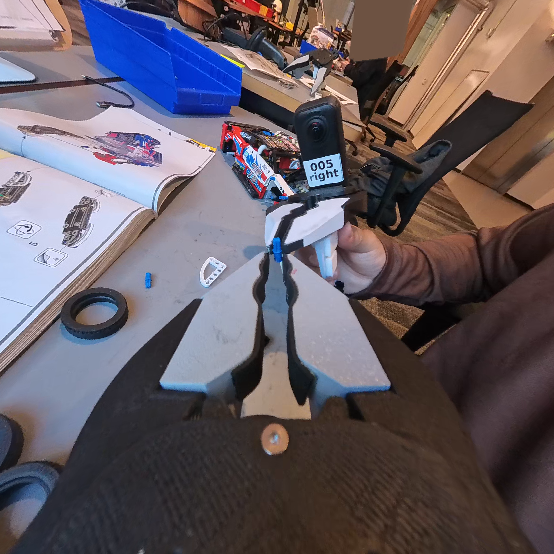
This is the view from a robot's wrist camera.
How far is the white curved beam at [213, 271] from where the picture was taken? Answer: 27.1 centimetres.
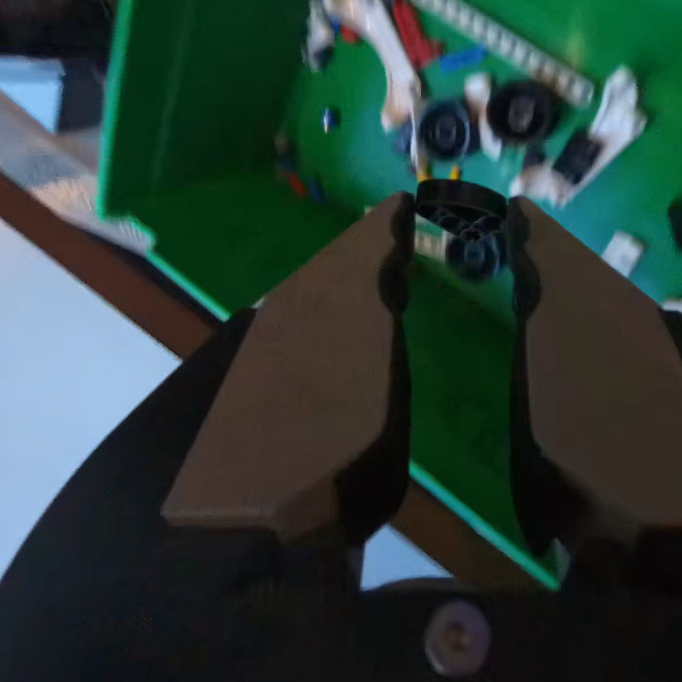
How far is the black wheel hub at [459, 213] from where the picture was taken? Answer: 13.9 centimetres.
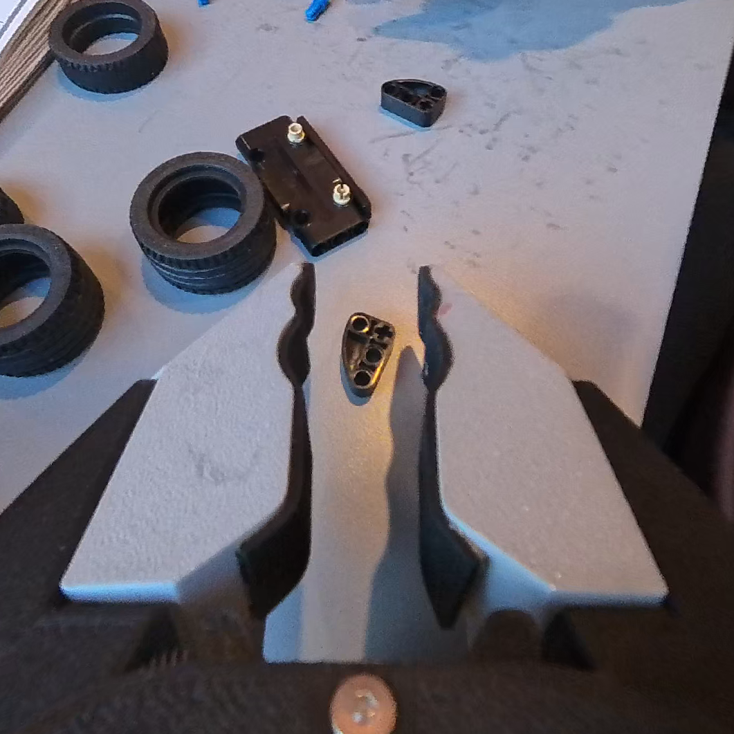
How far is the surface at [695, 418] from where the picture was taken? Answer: 23.8 centimetres.
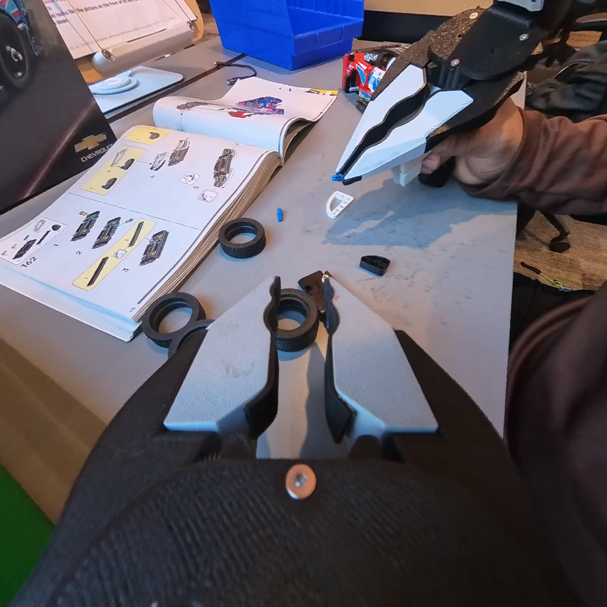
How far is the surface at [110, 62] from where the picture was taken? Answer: 35.3 centimetres.
